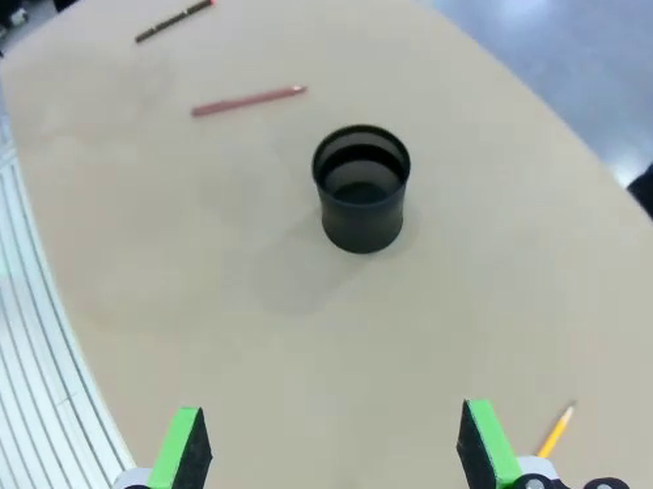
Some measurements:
Where along the depth axis is the spot at pixel (270, 451), counting from the camera? Roughly is fine. -> 40 centimetres
Who's farther from the camera here, the spot at pixel (647, 451) or the spot at pixel (615, 50)? -> The spot at pixel (615, 50)
Quick one: depth of the spot at pixel (579, 127)? Roughly is fine. -> 166 centimetres
Tell me the distance between the camera and the spot at pixel (402, 463). Roughly is fine. -> 39 centimetres
how far away is the spot at pixel (200, 161) from the camera in this shot
Roughly is fine. -> 53 centimetres
Depth estimate for the spot at pixel (525, 310), please. Roughly is fine. -> 43 centimetres
Using depth, how far is the spot at pixel (200, 161) from the spot at pixel (270, 451)? Roughly is fine. -> 33 centimetres
